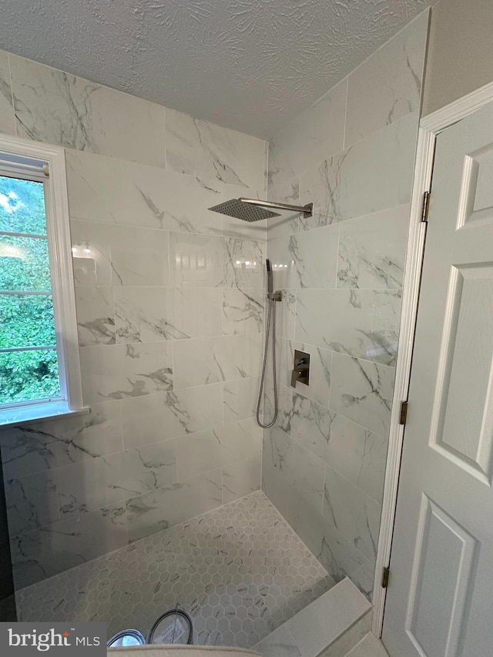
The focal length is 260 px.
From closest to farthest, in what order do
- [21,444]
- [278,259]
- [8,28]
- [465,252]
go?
[465,252] → [8,28] → [21,444] → [278,259]

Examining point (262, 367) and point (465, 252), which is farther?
point (262, 367)

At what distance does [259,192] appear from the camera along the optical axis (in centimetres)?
173

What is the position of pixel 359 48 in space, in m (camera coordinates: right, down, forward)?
(0.45, -1.11, 1.02)

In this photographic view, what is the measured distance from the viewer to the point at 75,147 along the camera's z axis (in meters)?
1.24

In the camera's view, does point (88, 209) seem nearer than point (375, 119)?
No

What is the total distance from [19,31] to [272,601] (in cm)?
273

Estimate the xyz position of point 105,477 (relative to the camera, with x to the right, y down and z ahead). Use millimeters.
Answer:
(-809, 855, 1476)

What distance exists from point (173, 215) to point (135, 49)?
0.65 m

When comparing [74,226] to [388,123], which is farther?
[74,226]

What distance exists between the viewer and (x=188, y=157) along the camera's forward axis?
1.48 metres

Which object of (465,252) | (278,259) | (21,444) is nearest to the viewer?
(465,252)

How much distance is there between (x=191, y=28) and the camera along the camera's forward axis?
943mm

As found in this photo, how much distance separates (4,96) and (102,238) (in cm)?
64

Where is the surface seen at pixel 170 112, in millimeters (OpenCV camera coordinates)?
(-412, -1176, 1400)

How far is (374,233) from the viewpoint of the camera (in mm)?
1106

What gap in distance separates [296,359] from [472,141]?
3.85 feet

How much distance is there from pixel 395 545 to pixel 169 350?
143 cm

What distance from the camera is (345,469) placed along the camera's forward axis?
1315mm

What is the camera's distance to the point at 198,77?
1177mm

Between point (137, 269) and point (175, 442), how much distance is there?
42.9 inches

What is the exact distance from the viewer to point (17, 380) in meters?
1.33

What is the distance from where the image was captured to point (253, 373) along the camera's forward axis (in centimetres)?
187
